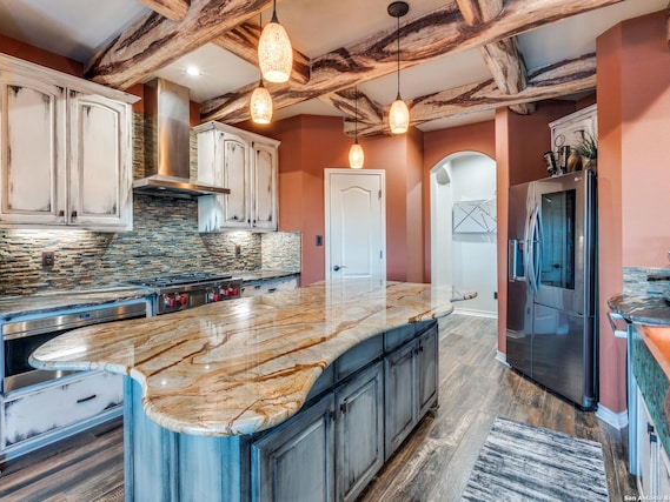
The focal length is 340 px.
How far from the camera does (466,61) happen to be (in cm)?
297

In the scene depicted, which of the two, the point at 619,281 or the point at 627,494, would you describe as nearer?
the point at 627,494

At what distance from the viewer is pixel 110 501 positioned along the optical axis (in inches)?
71.4

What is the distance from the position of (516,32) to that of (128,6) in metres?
2.47

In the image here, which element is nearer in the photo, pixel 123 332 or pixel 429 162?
pixel 123 332

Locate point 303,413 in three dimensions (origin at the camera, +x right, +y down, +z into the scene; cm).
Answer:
(-11, 58, 123)

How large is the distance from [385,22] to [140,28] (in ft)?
5.59

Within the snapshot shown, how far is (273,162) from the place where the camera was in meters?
4.39

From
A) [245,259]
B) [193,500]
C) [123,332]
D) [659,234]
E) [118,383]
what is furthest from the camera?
[245,259]

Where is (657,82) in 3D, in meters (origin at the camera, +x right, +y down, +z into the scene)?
(2.09, -1.09, 2.14)

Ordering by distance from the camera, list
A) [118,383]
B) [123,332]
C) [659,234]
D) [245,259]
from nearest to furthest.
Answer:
[123,332] → [659,234] → [118,383] → [245,259]

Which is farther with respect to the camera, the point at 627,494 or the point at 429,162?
the point at 429,162

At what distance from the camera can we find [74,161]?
2.70 meters

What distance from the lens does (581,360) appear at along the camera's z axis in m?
2.60

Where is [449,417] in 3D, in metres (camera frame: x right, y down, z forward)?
(0.85, 1.24, 2.52)

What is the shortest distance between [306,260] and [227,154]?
5.10 feet

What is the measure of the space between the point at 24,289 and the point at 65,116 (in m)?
1.34

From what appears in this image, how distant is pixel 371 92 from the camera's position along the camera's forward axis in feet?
12.0

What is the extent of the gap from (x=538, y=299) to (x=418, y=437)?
1.65 m

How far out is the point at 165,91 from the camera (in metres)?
3.36

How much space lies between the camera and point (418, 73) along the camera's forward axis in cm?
318

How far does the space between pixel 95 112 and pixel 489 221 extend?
5197mm

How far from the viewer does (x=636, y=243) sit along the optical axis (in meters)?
2.23
